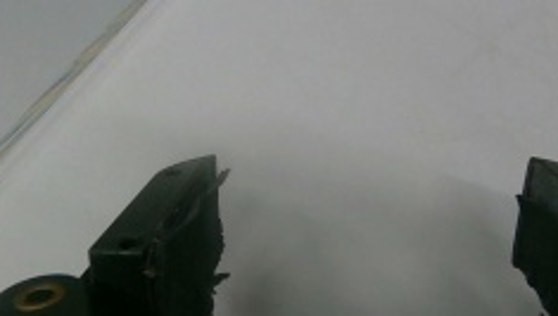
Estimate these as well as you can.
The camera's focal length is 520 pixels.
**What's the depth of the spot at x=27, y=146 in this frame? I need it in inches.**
6

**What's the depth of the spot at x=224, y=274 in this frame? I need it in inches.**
5

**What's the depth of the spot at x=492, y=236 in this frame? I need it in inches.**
5

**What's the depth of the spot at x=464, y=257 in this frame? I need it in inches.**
5

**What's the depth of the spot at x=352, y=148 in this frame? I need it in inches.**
5

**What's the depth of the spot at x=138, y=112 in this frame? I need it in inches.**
6

